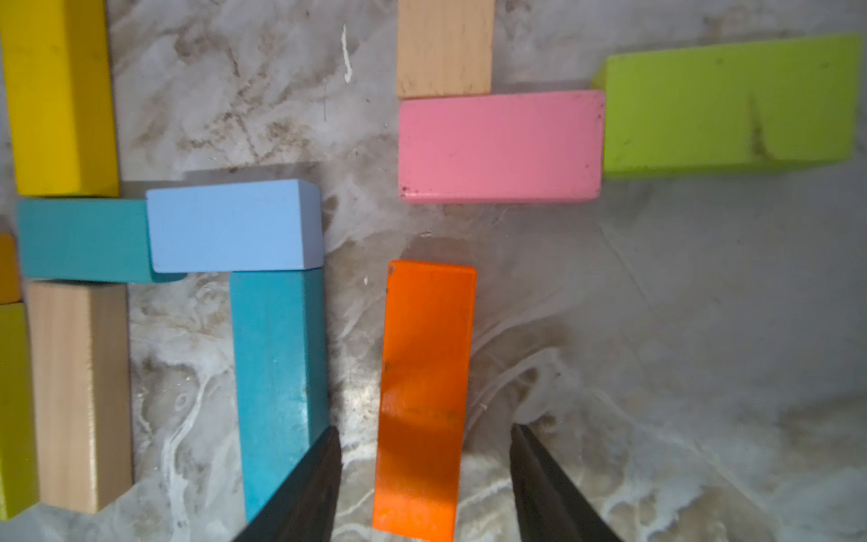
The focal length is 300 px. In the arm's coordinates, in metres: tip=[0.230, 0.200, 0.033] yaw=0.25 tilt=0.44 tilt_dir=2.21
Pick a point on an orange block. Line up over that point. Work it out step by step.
Orange block: pixel (425, 375)
Going straight down, the gripper lands at: (432, 430)
Gap right in the image: about -0.003 m
Gap up in the image: about 0.017 m
Image right, in the arm's axes = (cos(yaw), sin(yaw)) = (cos(0.25), sin(0.25)) = (0.969, 0.247)
Image up, in the arm's axes = (-sin(yaw), cos(yaw)) = (-0.247, 0.969)
Move = gap right * image right + gap up * image up = -0.003 * (0.969, 0.247) + 0.017 * (-0.247, 0.969) = (-0.007, 0.016) m
Target = tip + move = (0.230, 0.200) + (-0.007, 0.016) = (0.223, 0.216) m
Distance to move = sqrt((-0.007)^2 + 0.016^2) = 0.017 m
Lined up already (within 0.02 m)? 0.017 < 0.02, so yes
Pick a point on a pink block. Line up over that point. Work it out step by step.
Pink block: pixel (499, 148)
Going straight down, the gripper lands at: (432, 430)
Gap right in the image: about 0.020 m
Gap up in the image: about 0.085 m
Image right, in the arm's axes = (cos(yaw), sin(yaw)) = (cos(0.25), sin(0.25)) = (0.969, 0.247)
Image up, in the arm's axes = (-sin(yaw), cos(yaw)) = (-0.247, 0.969)
Move = gap right * image right + gap up * image up = 0.020 * (0.969, 0.247) + 0.085 * (-0.247, 0.969) = (-0.002, 0.087) m
Target = tip + move = (0.230, 0.200) + (-0.002, 0.087) = (0.228, 0.287) m
Distance to move = sqrt((-0.002)^2 + 0.087^2) = 0.087 m
Lined up already (within 0.02 m)? 0.087 >= 0.02, so no
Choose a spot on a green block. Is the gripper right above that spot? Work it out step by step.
Green block: pixel (727, 105)
Going straight down, the gripper lands at: (432, 430)
Gap right in the image: about 0.081 m
Gap up in the image: about 0.094 m
Image right, in the arm's axes = (cos(yaw), sin(yaw)) = (cos(0.25), sin(0.25)) = (0.969, 0.247)
Image up, in the arm's axes = (-sin(yaw), cos(yaw)) = (-0.247, 0.969)
Move = gap right * image right + gap up * image up = 0.081 * (0.969, 0.247) + 0.094 * (-0.247, 0.969) = (0.055, 0.111) m
Target = tip + move = (0.230, 0.200) + (0.055, 0.111) = (0.285, 0.311) m
Distance to move = sqrt(0.055^2 + 0.111^2) = 0.124 m
Lined up (within 0.02 m)? 0.124 >= 0.02, so no
